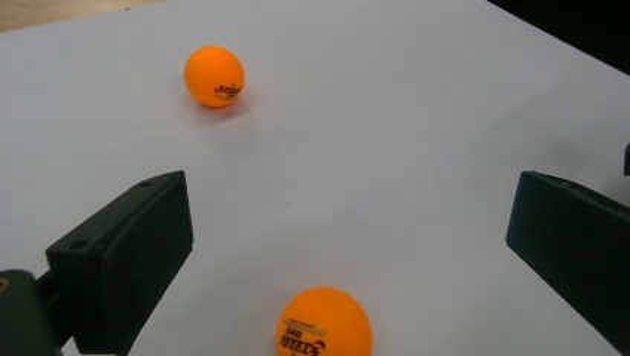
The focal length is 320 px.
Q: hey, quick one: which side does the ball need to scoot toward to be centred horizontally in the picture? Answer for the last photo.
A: right
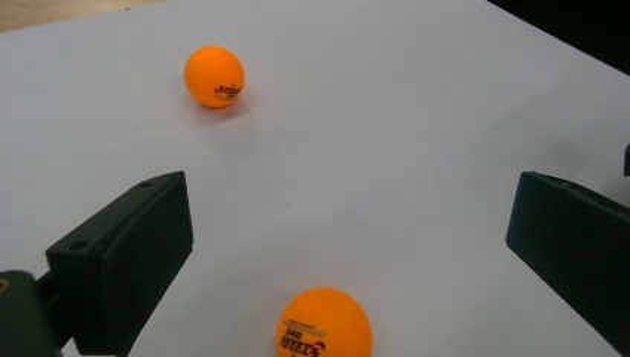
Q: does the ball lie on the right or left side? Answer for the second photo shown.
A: left
